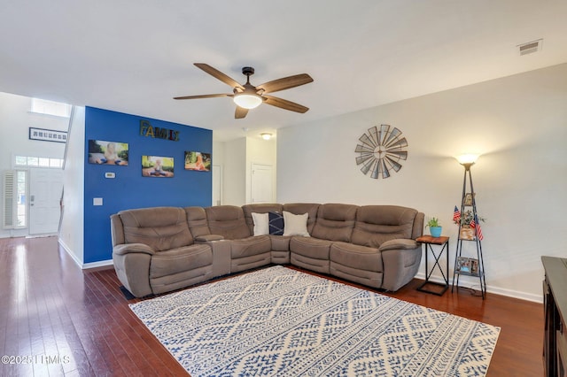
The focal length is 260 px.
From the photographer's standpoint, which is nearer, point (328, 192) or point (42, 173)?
point (328, 192)

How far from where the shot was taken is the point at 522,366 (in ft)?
6.18

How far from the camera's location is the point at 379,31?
88.4 inches

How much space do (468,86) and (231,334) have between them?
4024 mm

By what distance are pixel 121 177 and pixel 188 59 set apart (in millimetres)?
2894

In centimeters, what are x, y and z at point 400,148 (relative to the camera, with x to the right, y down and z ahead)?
(181, -62, 407)

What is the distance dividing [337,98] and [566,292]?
3.32m

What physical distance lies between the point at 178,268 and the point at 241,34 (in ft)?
8.71

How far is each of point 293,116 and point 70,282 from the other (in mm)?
4215

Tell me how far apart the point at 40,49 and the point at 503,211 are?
17.4 feet

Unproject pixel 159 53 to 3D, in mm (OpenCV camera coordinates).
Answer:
(-1213, -1326, 2588)

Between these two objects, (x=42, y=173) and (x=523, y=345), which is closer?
(x=523, y=345)

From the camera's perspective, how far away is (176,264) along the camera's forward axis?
10.5ft

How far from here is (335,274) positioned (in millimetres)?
3654

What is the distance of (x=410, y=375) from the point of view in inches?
69.2

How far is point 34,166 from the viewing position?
6.92 meters

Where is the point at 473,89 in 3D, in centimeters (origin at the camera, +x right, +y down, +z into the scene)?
(245, -128, 340)

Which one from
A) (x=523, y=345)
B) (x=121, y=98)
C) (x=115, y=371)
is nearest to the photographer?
(x=115, y=371)

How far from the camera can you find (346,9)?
1.97 metres

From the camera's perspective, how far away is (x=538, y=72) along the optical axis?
299 centimetres

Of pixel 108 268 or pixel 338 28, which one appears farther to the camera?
pixel 108 268

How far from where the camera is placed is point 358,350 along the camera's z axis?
6.66ft

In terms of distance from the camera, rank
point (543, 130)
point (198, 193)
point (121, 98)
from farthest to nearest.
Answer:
point (198, 193), point (121, 98), point (543, 130)
